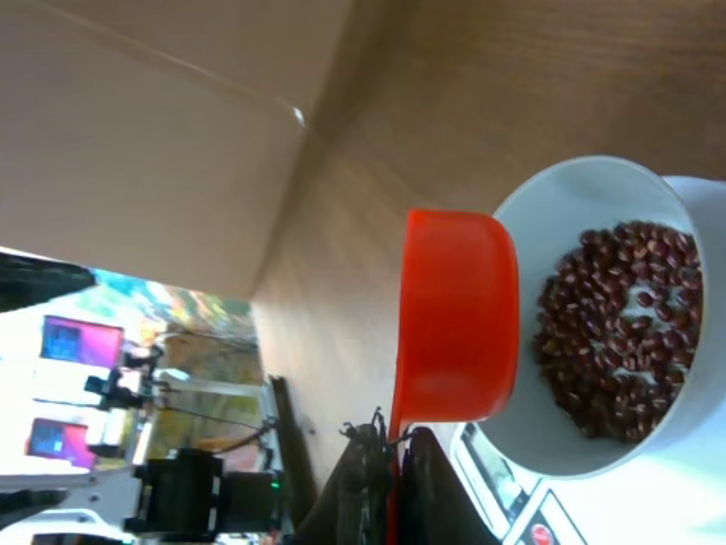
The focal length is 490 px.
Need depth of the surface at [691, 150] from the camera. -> Close to 232 millimeters.
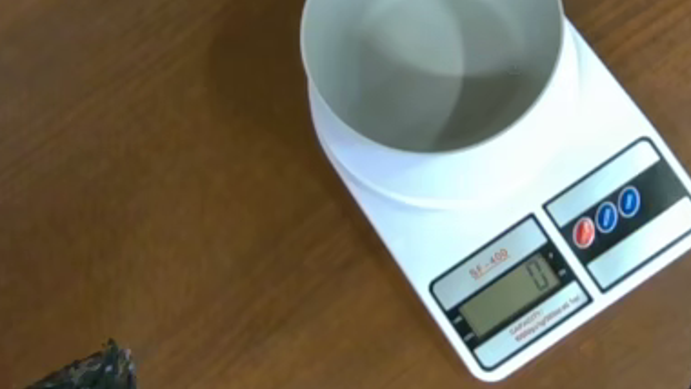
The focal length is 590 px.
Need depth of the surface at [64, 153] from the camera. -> Close to 394 millimeters.
